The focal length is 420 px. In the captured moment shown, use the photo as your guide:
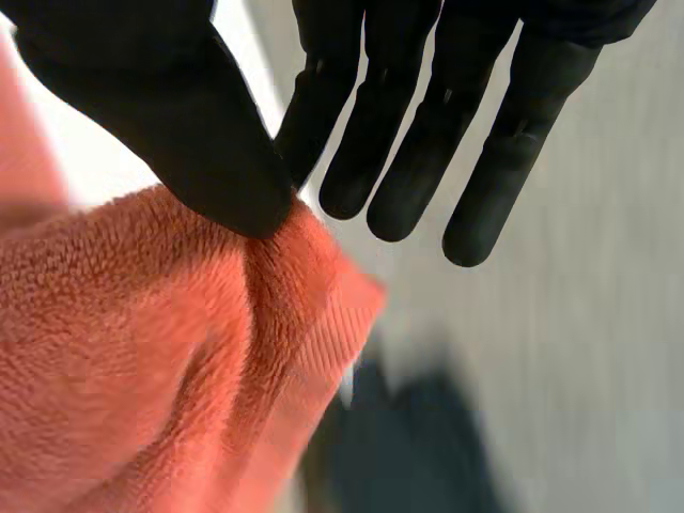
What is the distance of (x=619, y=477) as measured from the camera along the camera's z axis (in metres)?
0.617

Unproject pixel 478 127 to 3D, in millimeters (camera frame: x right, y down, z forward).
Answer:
(188, -169, 565)

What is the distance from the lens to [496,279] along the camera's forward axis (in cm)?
60.4

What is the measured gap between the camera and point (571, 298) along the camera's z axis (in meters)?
0.580

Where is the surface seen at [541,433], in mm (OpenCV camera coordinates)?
(310, 275, 637)

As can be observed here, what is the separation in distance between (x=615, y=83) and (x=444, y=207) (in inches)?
9.95

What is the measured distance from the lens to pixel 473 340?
63.5cm

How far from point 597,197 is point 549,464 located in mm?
412

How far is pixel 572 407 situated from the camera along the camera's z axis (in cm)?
61.4

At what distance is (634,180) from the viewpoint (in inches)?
20.71

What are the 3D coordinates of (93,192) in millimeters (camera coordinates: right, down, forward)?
(-142, -35, 243)

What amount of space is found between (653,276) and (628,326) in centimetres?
7.5

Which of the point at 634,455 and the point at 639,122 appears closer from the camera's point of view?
the point at 639,122

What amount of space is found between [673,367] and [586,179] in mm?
282

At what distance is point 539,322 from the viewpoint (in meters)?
0.600

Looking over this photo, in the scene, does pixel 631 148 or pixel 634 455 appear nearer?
pixel 631 148

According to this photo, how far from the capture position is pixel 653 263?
541mm

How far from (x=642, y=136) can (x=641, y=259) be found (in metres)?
0.156

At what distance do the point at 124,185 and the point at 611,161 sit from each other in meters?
0.554

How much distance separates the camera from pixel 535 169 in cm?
55.6
